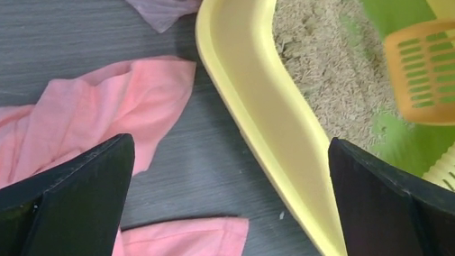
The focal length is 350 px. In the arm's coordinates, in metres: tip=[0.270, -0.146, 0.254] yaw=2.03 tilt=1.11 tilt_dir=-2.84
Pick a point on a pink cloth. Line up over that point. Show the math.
Pink cloth: pixel (64, 119)
Where the gripper would land: (162, 161)
Error right in the picture ≈ -0.092 m
Error up in the picture ≈ 0.033 m
Picture right, in the arm's axes = (cos(yaw), sin(yaw)) = (cos(2.03), sin(2.03)) = (-0.443, 0.896)
Picture up, in the arm's axes = (-sin(yaw), cos(yaw)) = (-0.896, -0.443)
Move = error right × picture right + error up × picture up = -0.092 × (-0.443, 0.896) + 0.033 × (-0.896, -0.443) = (0.011, -0.097) m
Target = tip + move = (0.270, -0.146) + (0.011, -0.097) = (0.281, -0.243) m
Length of the move = √(0.011² + (-0.097)²) = 0.098 m
Already lined up (within 0.02 m)? 0.098 ≥ 0.02, so no
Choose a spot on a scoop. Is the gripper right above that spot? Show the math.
Scoop: pixel (447, 69)
Where the gripper would land: (162, 161)
Error right in the picture ≈ 0.247 m
Error up in the picture ≈ 0.087 m
Picture right, in the arm's axes = (cos(yaw), sin(yaw)) = (cos(2.03), sin(2.03)) = (-0.443, 0.896)
Picture up, in the arm's axes = (-sin(yaw), cos(yaw)) = (-0.896, -0.443)
Move = error right × picture right + error up × picture up = 0.247 × (-0.443, 0.896) + 0.087 × (-0.896, -0.443) = (-0.187, 0.183) m
Target = tip + move = (0.270, -0.146) + (-0.187, 0.183) = (0.083, 0.037) m
Length of the move = √((-0.187)² + 0.183²) = 0.262 m
Lined up (within 0.02 m)? 0.262 ≥ 0.02, so no
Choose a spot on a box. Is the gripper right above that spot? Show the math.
Box: pixel (244, 92)
Where the gripper would land: (162, 161)
Error right in the picture ≈ 0.057 m
Error up in the picture ≈ 0.059 m
Picture right, in the arm's axes = (cos(yaw), sin(yaw)) = (cos(2.03), sin(2.03)) = (-0.443, 0.896)
Picture up, in the arm's axes = (-sin(yaw), cos(yaw)) = (-0.896, -0.443)
Move = error right × picture right + error up × picture up = 0.057 × (-0.443, 0.896) + 0.059 × (-0.896, -0.443) = (-0.078, 0.025) m
Target = tip + move = (0.270, -0.146) + (-0.078, 0.025) = (0.192, -0.121) m
Length of the move = √((-0.078)² + 0.025²) = 0.082 m
Lined up (within 0.02 m)? 0.082 ≥ 0.02, so no
